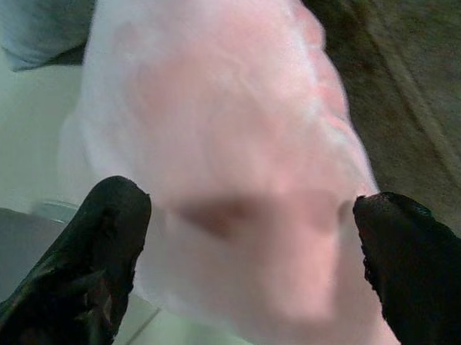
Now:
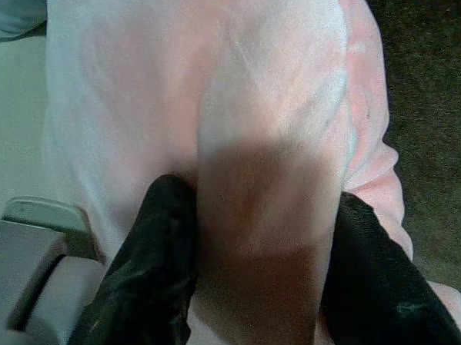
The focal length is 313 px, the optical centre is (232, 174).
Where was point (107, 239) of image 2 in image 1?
hidden
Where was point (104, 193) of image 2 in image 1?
hidden
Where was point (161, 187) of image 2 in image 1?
on the gripper
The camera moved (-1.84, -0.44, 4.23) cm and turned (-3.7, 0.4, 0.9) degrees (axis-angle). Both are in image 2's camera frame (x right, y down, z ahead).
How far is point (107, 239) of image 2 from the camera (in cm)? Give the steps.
Same point in image 1: hidden, so can't triangulate
Estimated depth: about 12.1 cm
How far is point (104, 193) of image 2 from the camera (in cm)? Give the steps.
Same point in image 1: hidden, so can't triangulate
Estimated depth: about 11.7 cm
